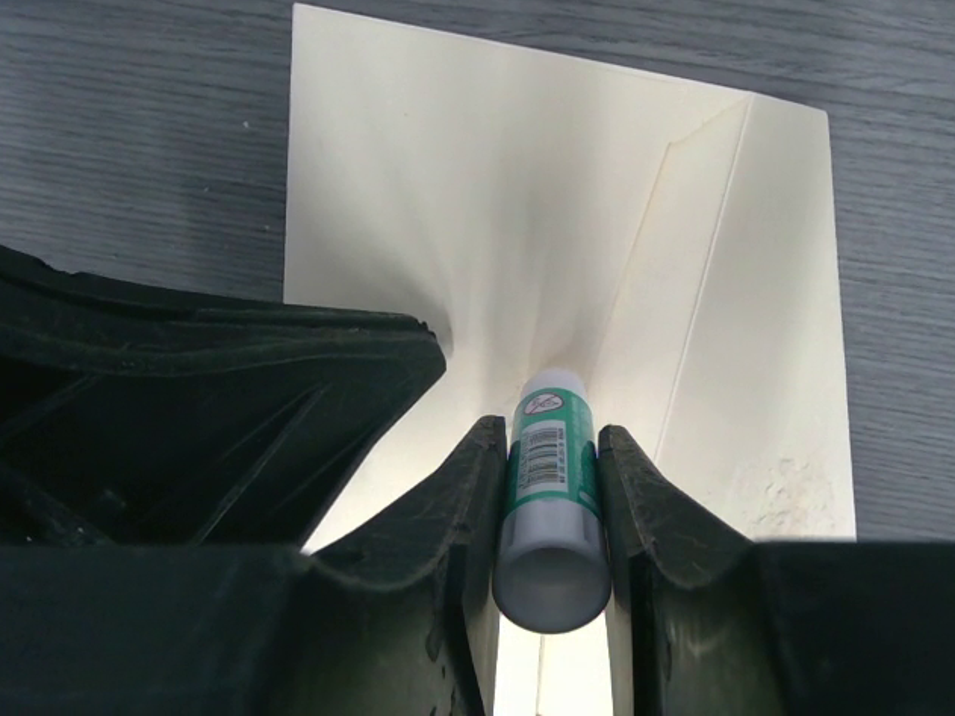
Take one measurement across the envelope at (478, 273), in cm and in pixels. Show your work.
True size ≈ 14.4 cm
Edges: (284, 277), (835, 266)
Size in the image = √((835 − 284)² + (277 − 266)²) = 551 px
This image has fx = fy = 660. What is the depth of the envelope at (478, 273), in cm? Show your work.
Depth = focal length × true size ÷ size in the image = 660 × 14.4 ÷ 551 = 17.2 cm
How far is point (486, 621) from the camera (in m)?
0.10
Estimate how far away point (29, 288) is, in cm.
10.4
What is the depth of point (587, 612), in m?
0.11
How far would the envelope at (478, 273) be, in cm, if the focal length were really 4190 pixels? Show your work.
Depth = focal length × true size ÷ size in the image = 4190 × 14.4 ÷ 551 = 109.5 cm
